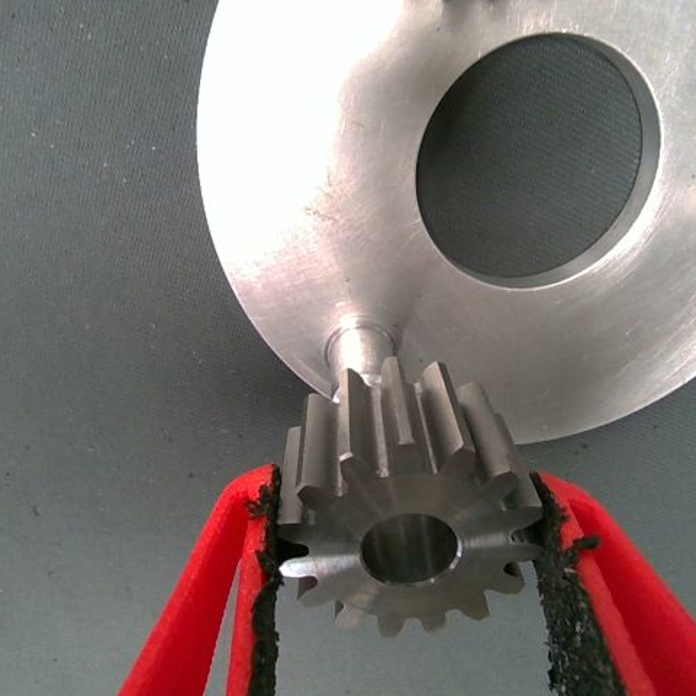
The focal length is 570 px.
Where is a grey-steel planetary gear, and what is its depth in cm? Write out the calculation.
Position in the image: (409, 500)
Opposite edges: (282, 489), (539, 507)
Apparent span = √((539 - 282)² + (507 - 489)²) = 258 px
Physical span ≈ 3.8 cm
Depth = focal length · physical span / apparent span = 570 · 3.8 / 258 = 8.4 cm
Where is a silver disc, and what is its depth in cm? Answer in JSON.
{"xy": [322, 90], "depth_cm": 10.6}
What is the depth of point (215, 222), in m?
0.118
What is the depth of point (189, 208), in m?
0.120
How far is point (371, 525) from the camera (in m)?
0.082
